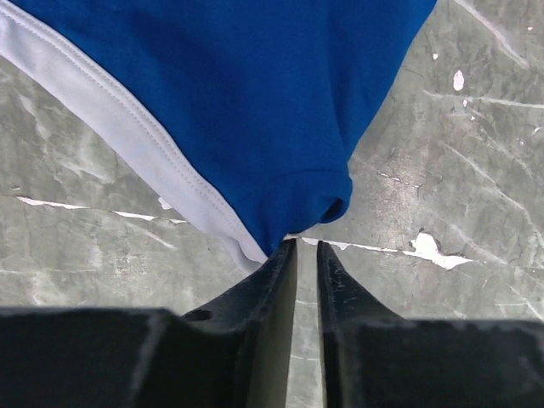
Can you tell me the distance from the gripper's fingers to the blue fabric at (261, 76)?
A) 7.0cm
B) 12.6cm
A
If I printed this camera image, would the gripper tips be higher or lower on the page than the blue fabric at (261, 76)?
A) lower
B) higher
A
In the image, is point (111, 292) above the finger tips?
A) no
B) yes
A
